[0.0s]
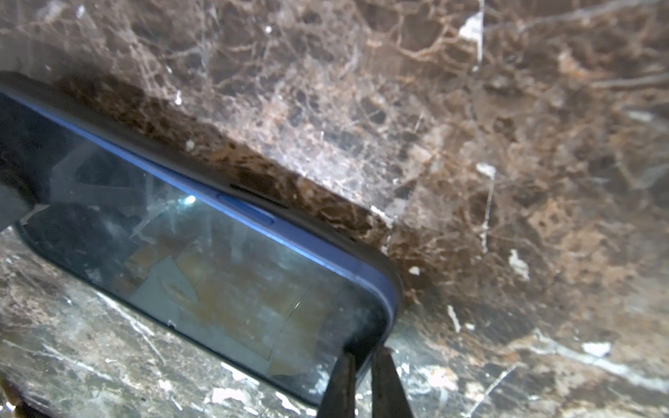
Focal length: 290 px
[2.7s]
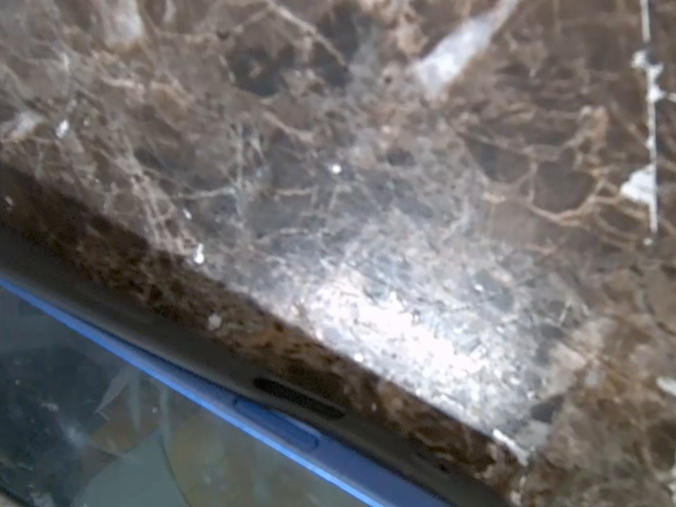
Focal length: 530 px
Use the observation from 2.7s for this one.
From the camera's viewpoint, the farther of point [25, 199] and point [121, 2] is point [25, 199].
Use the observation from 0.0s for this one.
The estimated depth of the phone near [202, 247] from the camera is 4.1 in.
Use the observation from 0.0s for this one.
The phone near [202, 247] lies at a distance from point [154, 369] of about 4.0 in.
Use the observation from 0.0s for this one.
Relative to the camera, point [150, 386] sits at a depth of 6.7 in.
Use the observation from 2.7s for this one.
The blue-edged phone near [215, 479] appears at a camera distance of 4.9 in.
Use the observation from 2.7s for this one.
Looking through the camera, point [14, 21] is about 5.0 in away.
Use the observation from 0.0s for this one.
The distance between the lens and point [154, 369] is 6.4 in.
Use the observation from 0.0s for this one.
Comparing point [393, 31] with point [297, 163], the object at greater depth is point [297, 163].
